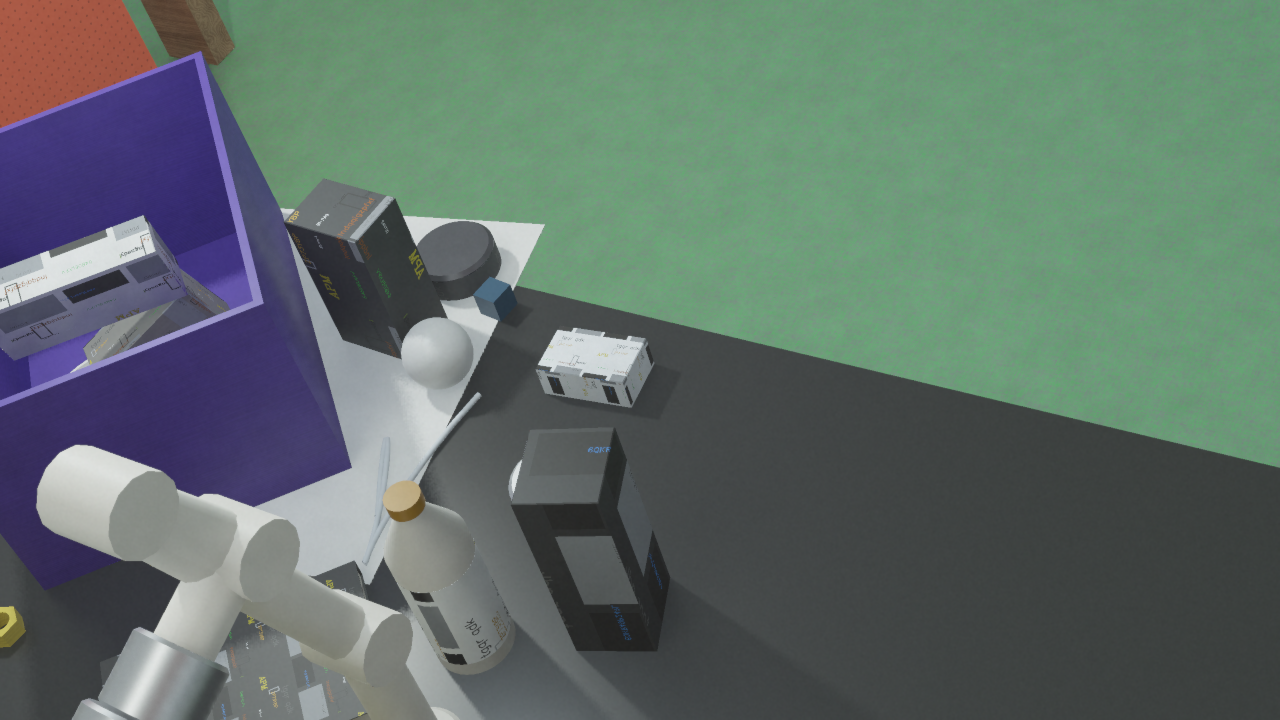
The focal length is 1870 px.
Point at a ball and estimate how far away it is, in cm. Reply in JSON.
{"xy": [437, 353], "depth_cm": 171.3}
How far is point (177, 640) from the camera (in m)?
1.159
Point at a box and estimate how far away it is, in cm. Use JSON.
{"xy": [595, 366], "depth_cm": 168.7}
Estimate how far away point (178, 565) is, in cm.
114.6
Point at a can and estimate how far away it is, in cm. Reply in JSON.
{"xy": [459, 258], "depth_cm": 182.9}
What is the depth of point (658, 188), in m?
3.191
